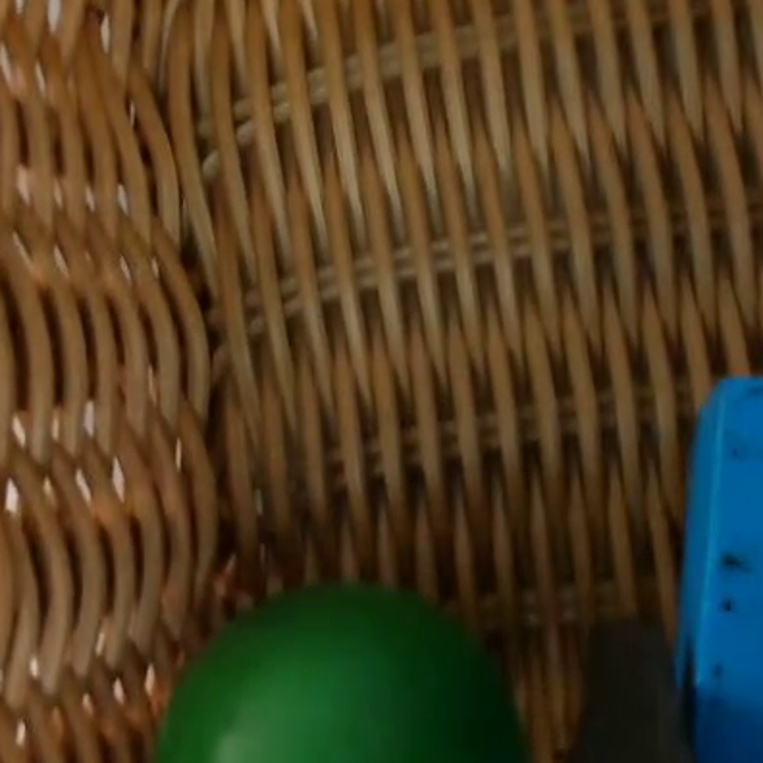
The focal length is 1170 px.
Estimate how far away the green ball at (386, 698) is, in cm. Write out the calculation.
Actual size ~ 3.7 cm
Edge pixels: (172, 698), (509, 698)
Apparent size = 509 - 172 = 337 px
Distance from the camera = focal length * actual size / apparent size = 1170 * 3.7 / 337 = 12.8 cm
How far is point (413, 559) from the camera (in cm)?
16.6
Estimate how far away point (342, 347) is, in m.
0.17
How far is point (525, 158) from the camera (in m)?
0.17
